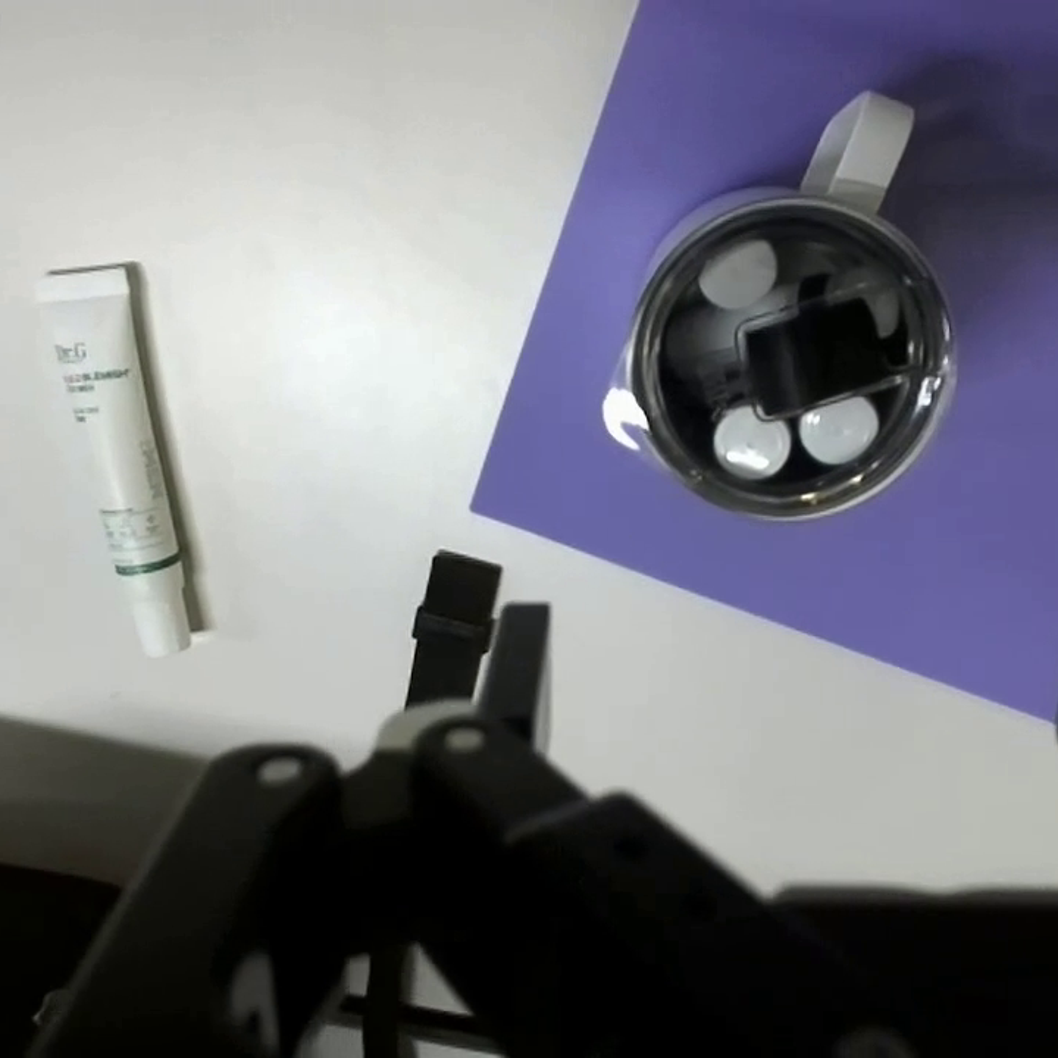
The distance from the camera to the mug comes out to 29 cm.
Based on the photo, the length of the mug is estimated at 11 cm.
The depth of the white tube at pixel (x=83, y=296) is 38 cm.
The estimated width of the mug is 8 cm.
